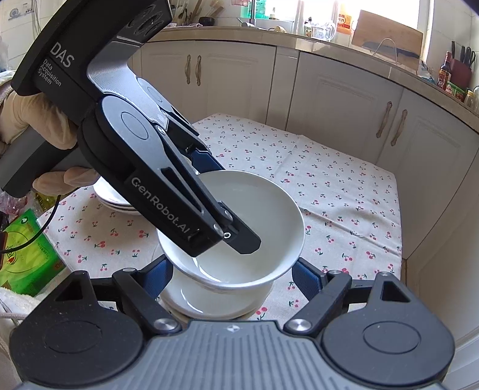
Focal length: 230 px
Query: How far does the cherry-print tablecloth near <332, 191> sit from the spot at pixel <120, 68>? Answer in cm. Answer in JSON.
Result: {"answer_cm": 40.4}
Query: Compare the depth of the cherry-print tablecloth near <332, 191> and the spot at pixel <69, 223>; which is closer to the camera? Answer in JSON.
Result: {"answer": "spot at pixel <69, 223>"}
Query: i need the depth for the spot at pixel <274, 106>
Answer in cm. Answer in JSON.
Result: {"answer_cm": 82.9}
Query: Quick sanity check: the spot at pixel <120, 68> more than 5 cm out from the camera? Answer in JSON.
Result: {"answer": true}
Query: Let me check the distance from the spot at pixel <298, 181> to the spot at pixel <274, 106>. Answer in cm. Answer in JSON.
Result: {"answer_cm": 50.6}
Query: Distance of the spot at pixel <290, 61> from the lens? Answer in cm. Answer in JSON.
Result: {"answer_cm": 69.9}
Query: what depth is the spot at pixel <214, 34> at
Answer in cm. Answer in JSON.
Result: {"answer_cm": 72.3}
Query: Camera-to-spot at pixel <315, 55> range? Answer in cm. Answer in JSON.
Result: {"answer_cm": 64.0}
